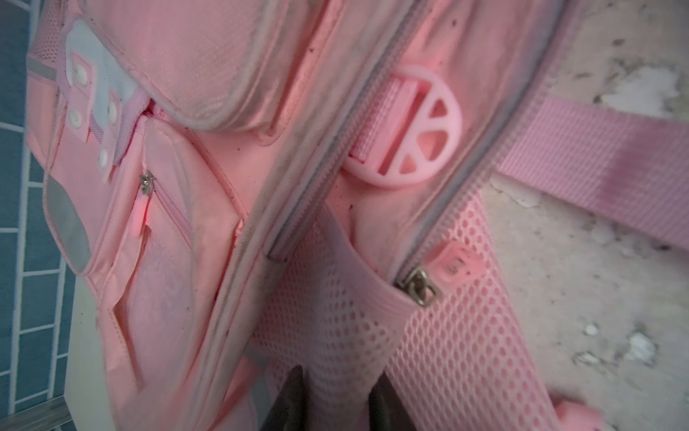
Comparing how far the point at (223, 146) and the point at (76, 398) are from the camera, the nearer is the point at (223, 146).
Relative to the camera, the point at (160, 348) sits at a depth of 143mm.
Between the point at (207, 169) and the point at (273, 124), the nearer to the camera turns out to be the point at (273, 124).
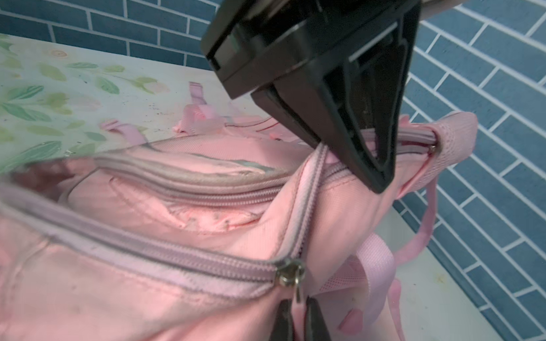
Comparing how far the point at (543, 48) and the point at (456, 28) are from the camera, the nearer is the point at (543, 48).
Relative to the camera, the point at (543, 274) sits at a depth of 309mm.
Between the point at (488, 119) and the point at (197, 278), the nearer to the camera turns out to be the point at (197, 278).
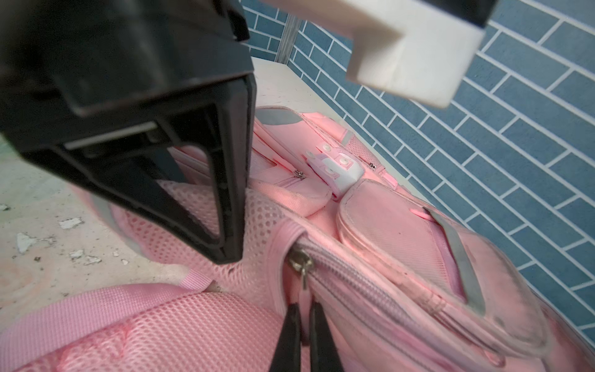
Comparing how far the point at (299, 335) and the point at (302, 123) are from the camera, the nearer is the point at (299, 335).
Relative to the camera, the point at (147, 267) sits at a depth of 171mm.
Between the point at (482, 19) and the point at (283, 61), the nearer to the camera turns out to be the point at (482, 19).
